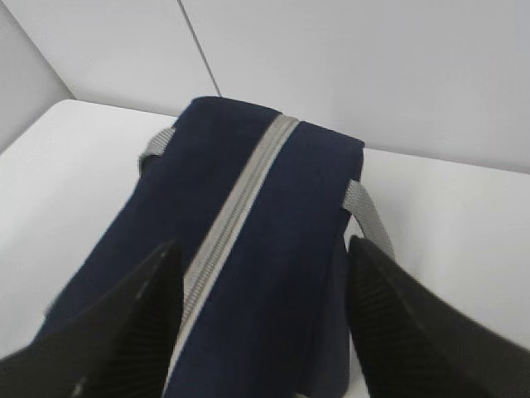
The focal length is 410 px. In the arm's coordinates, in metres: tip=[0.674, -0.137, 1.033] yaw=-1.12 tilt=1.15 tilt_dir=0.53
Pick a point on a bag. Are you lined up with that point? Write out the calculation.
Bag: at (282, 274)
Where the gripper would land if lowered straight down: (289, 351)
Gap right in the picture ~ -0.001 m
Gap up in the picture ~ 0.035 m
Picture right, in the arm's axes = (cos(yaw), sin(yaw)) = (cos(-1.12), sin(-1.12)) = (0.436, -0.900)
Picture up, in the arm's axes = (-sin(yaw), cos(yaw)) = (0.900, 0.436)
Move = gap right * picture right + gap up * picture up = -0.001 * (0.436, -0.900) + 0.035 * (0.900, 0.436) = (0.031, 0.016) m
Target = tip + move = (0.674, -0.137) + (0.031, 0.016) = (0.705, -0.121) m
Length of the move = sqrt(0.031**2 + 0.016**2) = 0.035 m
Lined up (within 0.02 m)? 0.035 >= 0.02, so no
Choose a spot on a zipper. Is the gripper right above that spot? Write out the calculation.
Zipper: at (236, 206)
Where the gripper would land if lowered straight down: (289, 351)
Gap right in the picture ~ -0.024 m
Gap up in the picture ~ 0.075 m
Picture right, in the arm's axes = (cos(yaw), sin(yaw)) = (cos(-1.12), sin(-1.12)) = (0.436, -0.900)
Picture up, in the arm's axes = (-sin(yaw), cos(yaw)) = (0.900, 0.436)
Move = gap right * picture right + gap up * picture up = -0.024 * (0.436, -0.900) + 0.075 * (0.900, 0.436) = (0.057, 0.054) m
Target = tip + move = (0.674, -0.137) + (0.057, 0.054) = (0.731, -0.083) m
Length of the move = sqrt(0.057**2 + 0.054**2) = 0.079 m
Lined up (within 0.02 m)? 0.079 >= 0.02, so no
